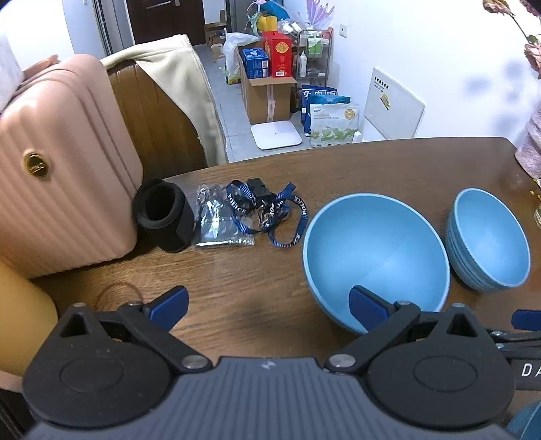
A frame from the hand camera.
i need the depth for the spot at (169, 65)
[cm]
34.5 centimeters
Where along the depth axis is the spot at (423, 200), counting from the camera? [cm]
34.5 centimeters
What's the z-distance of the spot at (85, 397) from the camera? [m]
0.036 meters
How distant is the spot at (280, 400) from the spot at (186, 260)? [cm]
26.8 centimeters
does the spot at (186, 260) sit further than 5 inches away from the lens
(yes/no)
Yes
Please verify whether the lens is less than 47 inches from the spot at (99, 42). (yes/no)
No
